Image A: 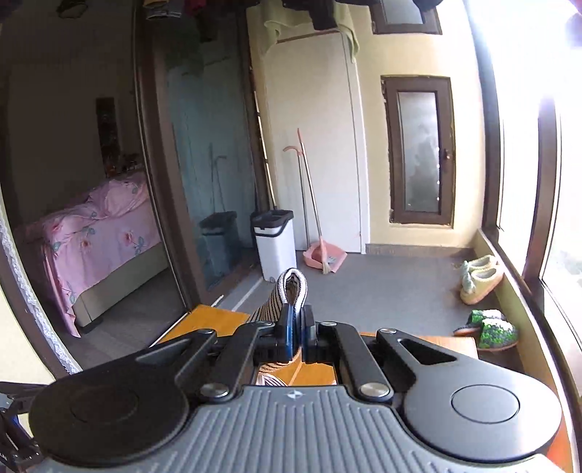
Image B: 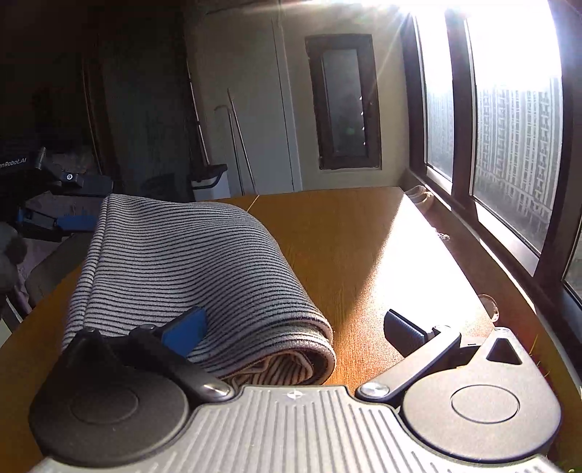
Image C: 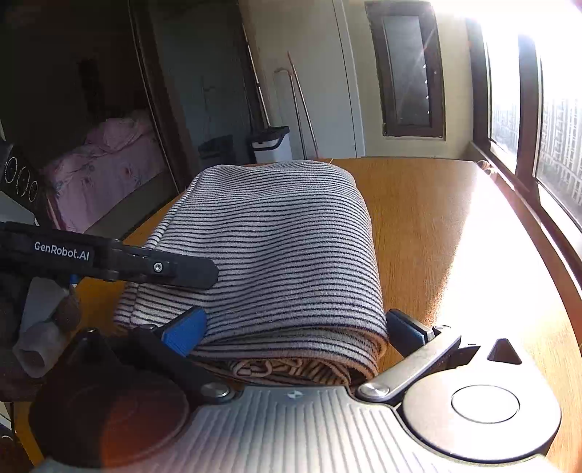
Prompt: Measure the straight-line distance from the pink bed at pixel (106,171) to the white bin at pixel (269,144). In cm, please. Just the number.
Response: 98

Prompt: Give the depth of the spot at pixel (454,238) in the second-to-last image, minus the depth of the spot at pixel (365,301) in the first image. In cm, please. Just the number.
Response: -30

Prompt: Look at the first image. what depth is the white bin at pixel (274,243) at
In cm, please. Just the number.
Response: 151

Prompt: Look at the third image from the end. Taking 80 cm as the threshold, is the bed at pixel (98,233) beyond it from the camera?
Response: yes

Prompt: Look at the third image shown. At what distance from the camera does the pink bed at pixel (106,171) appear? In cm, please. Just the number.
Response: 125

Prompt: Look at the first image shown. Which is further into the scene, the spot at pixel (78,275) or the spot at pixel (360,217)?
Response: spot at pixel (360,217)

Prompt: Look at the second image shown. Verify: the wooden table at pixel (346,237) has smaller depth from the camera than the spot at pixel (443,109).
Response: yes

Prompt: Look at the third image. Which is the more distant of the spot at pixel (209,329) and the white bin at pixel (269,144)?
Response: white bin at pixel (269,144)

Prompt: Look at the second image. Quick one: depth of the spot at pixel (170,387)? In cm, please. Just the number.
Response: 6

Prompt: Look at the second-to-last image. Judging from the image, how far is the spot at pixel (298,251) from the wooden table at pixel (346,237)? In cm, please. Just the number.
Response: 6

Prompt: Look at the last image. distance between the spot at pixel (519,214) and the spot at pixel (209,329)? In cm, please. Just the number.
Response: 122

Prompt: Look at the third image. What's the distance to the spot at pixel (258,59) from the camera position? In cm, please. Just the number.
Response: 152

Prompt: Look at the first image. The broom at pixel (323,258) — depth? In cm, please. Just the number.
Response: 167

